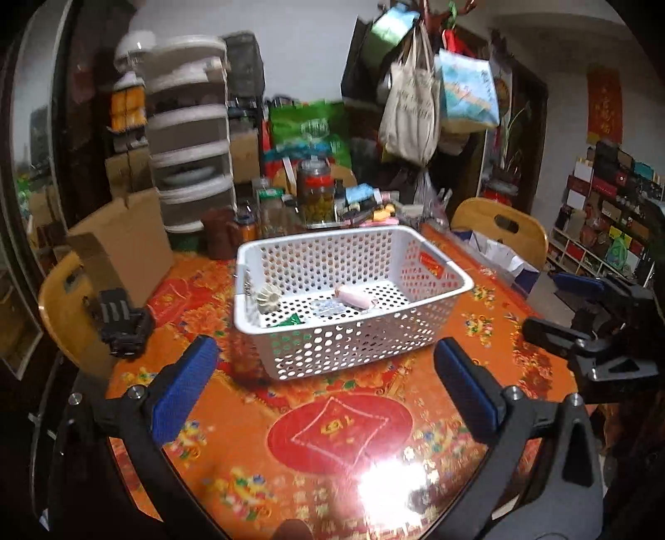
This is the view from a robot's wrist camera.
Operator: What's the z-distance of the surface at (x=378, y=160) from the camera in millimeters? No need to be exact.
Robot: Approximately 1250 mm.
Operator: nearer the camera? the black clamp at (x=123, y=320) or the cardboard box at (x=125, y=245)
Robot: The black clamp.
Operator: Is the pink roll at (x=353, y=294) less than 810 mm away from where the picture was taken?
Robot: Yes.
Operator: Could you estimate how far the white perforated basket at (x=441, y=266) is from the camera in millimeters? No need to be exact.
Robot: Approximately 368 mm.
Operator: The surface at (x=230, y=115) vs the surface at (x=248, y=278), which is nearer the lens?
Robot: The surface at (x=248, y=278).
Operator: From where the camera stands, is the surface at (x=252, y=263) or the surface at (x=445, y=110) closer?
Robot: The surface at (x=252, y=263).
